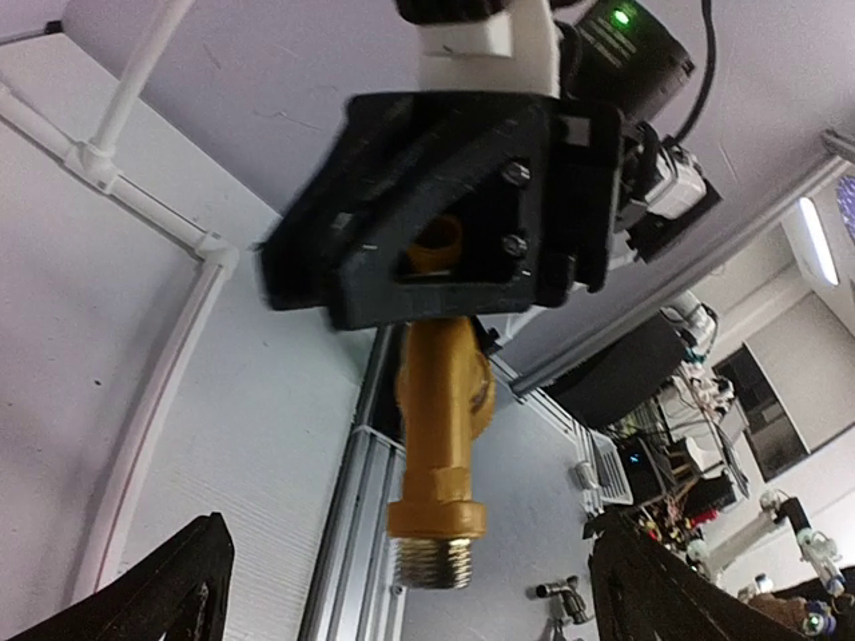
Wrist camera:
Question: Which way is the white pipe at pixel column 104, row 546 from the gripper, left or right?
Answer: left

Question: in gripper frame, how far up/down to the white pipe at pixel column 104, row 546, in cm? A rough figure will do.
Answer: down: 17

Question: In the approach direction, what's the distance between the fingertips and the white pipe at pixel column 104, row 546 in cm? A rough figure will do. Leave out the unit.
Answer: 9

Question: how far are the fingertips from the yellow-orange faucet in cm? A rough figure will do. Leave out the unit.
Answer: 5

